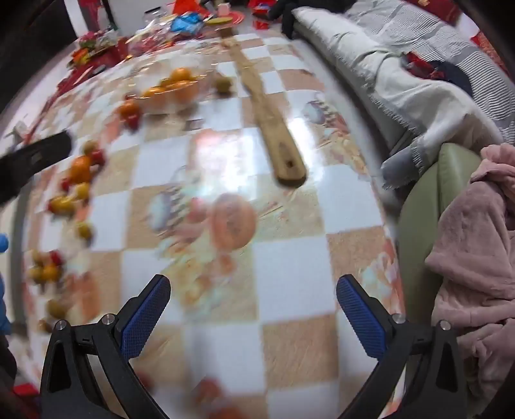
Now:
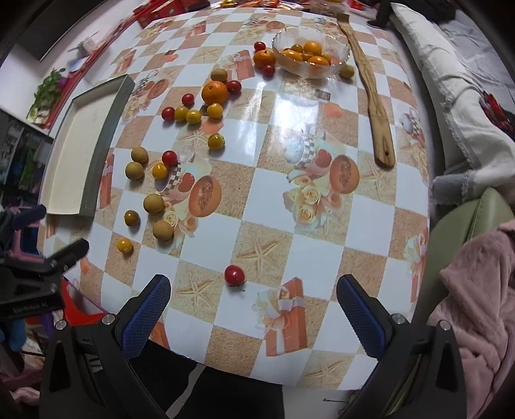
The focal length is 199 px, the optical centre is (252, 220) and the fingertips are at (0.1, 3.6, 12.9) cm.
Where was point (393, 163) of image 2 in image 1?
[303, 173]
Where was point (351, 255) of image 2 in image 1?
[275, 330]
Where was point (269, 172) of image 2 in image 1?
[137, 252]
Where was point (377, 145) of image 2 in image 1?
[274, 159]
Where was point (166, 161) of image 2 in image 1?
[55, 261]
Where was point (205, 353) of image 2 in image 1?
out of view
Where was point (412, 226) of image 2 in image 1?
[364, 249]
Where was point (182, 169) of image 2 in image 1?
[68, 268]
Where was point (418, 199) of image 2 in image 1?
[362, 206]
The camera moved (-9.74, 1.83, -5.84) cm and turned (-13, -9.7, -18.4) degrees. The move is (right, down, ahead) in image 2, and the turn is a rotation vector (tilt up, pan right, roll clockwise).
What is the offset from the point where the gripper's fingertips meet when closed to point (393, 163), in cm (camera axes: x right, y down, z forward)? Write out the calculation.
In image 1: (303, 173)
Lens distortion: too large to triangulate
Estimated depth ~ 21.0 cm
Right of the camera ~ 18.9 cm
Down from the camera ~ -7.6 cm
From the fingertips = (right, down, depth) - fingertips = (18.9, -7.6, 21.0) - (0.1, 3.6, 12.9) = (18.8, -11.2, 8.1) cm
Would closing now pinch that exact spot? no
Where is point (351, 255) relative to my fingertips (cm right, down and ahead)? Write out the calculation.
In image 1: (275, 330)
Lens distortion: too large to triangulate
Estimated depth ~ 21.1 cm
Right of the camera ~ 11.6 cm
Down from the camera ~ 4.1 cm
From the fingertips = (right, down, depth) - fingertips = (11.6, 4.1, 21.1) - (0.1, 3.6, 12.9) = (11.5, 0.5, 8.2) cm
Would closing now pinch that exact spot? no
